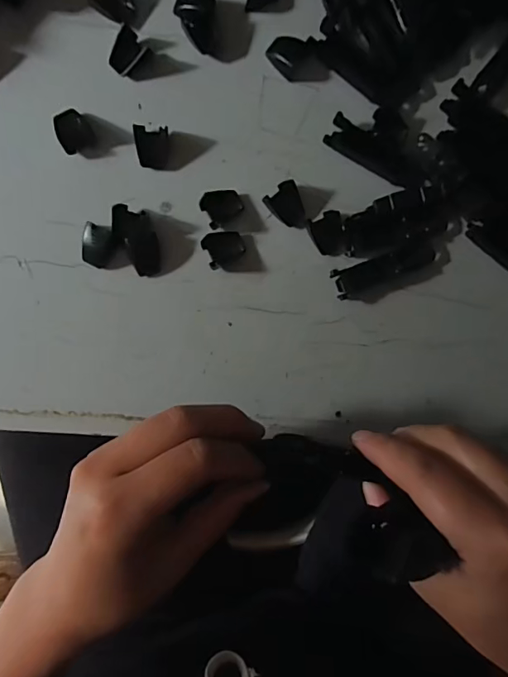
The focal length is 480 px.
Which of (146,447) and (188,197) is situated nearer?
(146,447)

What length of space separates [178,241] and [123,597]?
18.9 cm

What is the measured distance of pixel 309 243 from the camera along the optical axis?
0.953 ft

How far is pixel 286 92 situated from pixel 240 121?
3.3 centimetres

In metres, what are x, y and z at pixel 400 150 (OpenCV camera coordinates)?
(0.087, -0.112, 0.297)

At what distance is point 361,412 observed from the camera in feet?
0.957

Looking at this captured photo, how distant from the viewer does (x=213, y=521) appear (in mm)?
209

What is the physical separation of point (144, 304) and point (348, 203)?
136 mm

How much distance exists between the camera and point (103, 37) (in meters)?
0.285

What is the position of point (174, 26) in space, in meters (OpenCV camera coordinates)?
(-0.046, -0.179, 0.289)

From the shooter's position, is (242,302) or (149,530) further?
(242,302)

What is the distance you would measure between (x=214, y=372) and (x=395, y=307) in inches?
4.61

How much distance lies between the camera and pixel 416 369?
0.297 metres

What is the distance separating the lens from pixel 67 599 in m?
0.195

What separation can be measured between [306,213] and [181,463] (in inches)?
6.90

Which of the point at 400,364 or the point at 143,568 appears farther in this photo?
the point at 400,364

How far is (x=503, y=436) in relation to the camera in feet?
0.950

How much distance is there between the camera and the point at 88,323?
0.273 m

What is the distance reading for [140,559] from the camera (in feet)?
0.610

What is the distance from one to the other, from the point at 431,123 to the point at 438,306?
0.110 meters

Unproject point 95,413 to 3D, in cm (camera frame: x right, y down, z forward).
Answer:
(-9.2, 4.4, 27.2)
